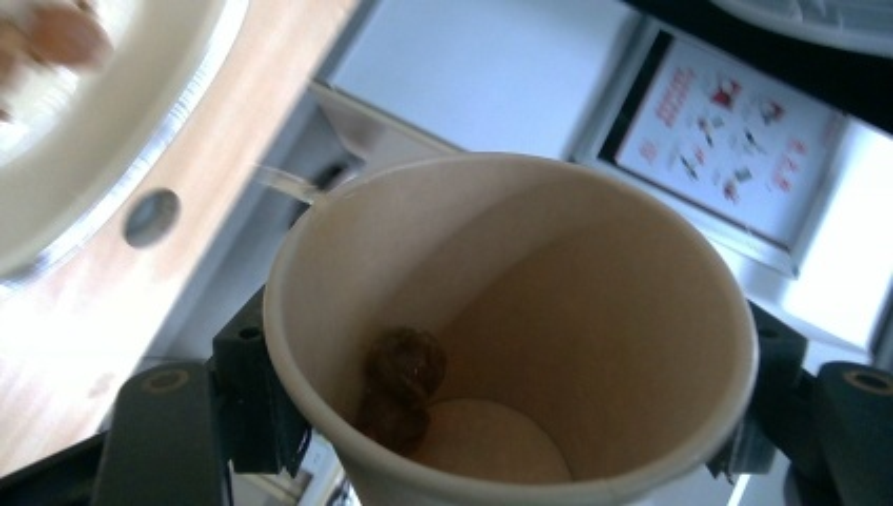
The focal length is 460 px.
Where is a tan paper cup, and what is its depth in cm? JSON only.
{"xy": [504, 251], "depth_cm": 12.2}
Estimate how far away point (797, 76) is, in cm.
136.0
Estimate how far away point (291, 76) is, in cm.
41.4
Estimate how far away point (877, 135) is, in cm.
138.0
